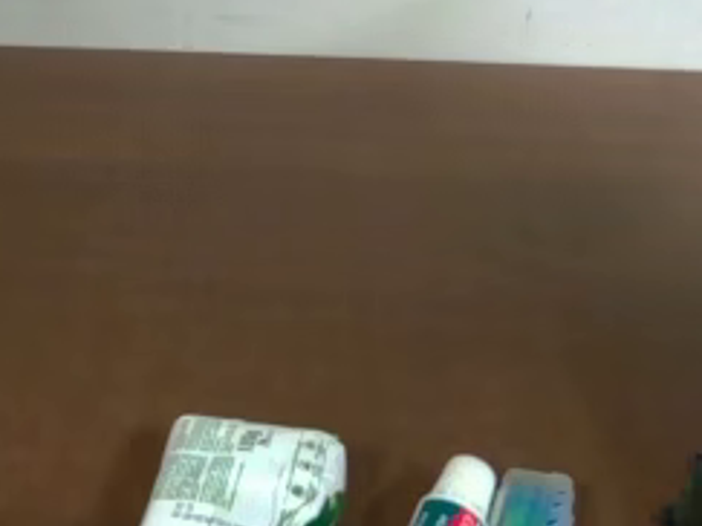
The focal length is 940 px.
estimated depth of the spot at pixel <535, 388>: 374 millimeters.
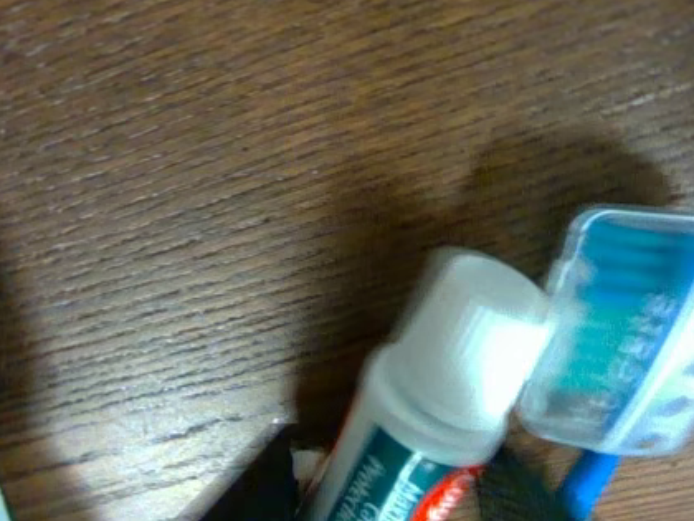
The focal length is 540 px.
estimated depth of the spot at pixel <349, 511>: 75 millimeters.
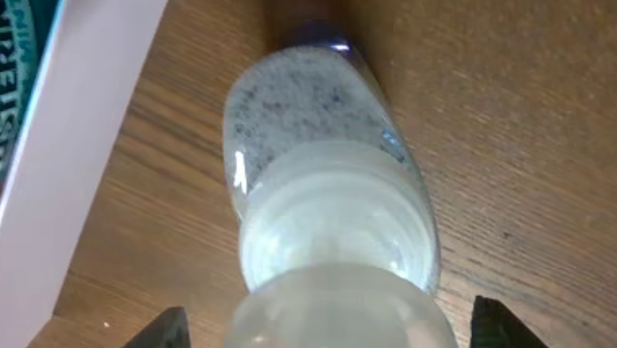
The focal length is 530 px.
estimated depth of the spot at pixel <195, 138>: 234 millimeters.
